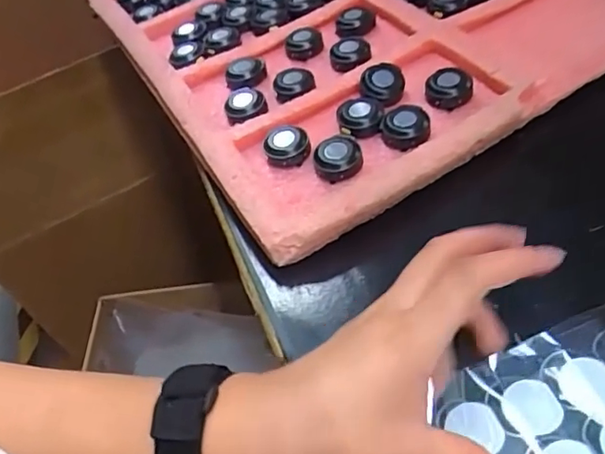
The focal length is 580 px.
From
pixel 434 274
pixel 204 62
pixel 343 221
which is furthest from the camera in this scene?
pixel 204 62

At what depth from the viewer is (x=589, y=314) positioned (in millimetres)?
271

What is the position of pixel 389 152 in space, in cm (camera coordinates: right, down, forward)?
(5.2, -4.5, 34.4)

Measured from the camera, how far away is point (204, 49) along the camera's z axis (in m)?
0.46

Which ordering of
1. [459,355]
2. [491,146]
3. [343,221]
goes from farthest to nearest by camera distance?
[491,146] → [343,221] → [459,355]

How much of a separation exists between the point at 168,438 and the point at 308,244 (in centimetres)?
12.8

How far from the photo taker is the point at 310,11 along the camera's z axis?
45.7 cm

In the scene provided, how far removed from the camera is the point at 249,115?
0.38m

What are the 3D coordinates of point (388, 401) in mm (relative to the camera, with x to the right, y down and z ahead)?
(31, 64, 211)

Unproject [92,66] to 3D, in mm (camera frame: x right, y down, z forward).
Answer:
(-277, -212, 761)

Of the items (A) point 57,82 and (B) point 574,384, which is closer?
(B) point 574,384

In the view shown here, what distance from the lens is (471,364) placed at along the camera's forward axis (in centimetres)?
26.2

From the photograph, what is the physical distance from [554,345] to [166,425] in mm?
176

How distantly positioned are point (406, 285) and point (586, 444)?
9.8 centimetres

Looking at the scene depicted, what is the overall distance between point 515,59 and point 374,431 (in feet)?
0.88

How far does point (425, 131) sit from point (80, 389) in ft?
0.76

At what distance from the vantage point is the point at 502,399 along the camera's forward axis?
0.25 m

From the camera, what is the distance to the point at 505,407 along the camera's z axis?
0.829 feet

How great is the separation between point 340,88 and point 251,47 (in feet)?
0.33

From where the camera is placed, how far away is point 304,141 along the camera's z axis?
35.7 centimetres

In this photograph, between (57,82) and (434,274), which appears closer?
(434,274)

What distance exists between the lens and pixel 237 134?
0.38m

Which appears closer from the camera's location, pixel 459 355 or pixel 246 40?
pixel 459 355
